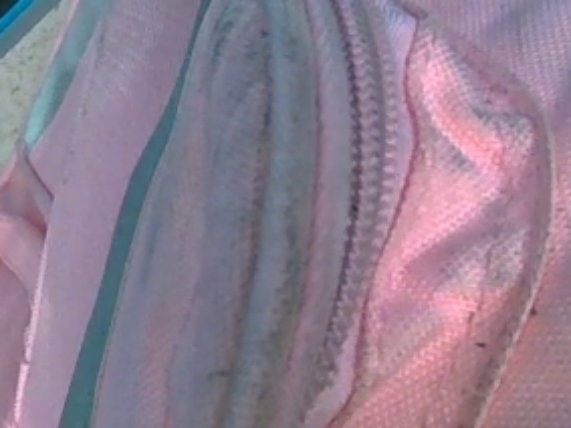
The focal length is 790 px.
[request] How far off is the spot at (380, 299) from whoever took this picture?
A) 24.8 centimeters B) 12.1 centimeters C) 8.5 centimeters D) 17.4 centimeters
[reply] C
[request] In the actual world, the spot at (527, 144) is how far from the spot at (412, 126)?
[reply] 1.4 centimeters.
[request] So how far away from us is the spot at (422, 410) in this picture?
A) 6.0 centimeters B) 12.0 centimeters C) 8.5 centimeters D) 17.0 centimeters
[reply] C
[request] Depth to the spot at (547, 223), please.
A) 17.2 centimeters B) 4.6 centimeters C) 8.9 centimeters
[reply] C
